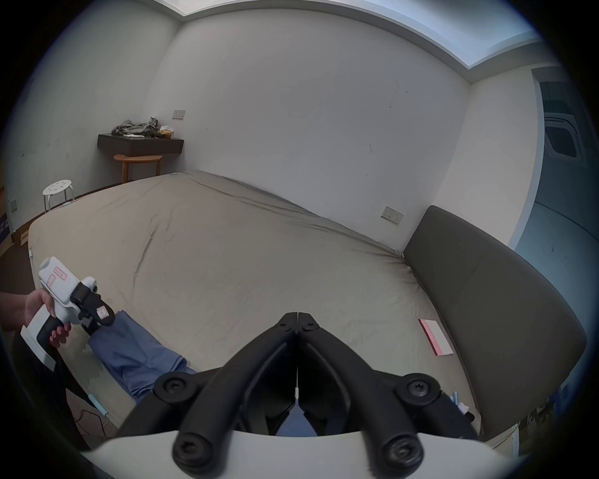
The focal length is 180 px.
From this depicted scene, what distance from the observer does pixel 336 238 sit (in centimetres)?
110.7

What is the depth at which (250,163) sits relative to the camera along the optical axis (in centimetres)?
133.1

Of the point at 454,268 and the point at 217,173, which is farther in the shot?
the point at 217,173

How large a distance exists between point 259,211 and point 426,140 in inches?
54.54

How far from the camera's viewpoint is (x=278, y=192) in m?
1.392

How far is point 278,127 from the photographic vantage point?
46.51 inches

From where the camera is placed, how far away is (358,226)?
139.5 cm

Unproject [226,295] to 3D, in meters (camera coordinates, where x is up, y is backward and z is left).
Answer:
(-0.155, -0.449, 0.202)

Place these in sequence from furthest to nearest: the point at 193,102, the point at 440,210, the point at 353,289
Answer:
the point at 193,102, the point at 440,210, the point at 353,289

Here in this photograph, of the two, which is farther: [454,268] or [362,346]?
[454,268]

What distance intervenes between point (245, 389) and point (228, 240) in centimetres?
68.3

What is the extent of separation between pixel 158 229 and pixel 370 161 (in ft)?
4.491

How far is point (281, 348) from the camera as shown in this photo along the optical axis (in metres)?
0.073

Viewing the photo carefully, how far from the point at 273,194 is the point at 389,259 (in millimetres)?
1026

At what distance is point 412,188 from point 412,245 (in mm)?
459

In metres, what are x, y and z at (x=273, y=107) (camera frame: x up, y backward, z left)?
(1.026, -1.120, 0.203)

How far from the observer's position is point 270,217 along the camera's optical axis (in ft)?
3.357

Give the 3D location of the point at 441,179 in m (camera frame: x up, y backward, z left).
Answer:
(0.504, -1.103, -1.183)

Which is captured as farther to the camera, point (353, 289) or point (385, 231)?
point (385, 231)

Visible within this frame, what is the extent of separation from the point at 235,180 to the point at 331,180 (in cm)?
79.9

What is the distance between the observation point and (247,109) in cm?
114.6

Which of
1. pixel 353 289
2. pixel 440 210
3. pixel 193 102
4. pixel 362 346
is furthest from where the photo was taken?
pixel 193 102

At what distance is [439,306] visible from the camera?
0.743 meters
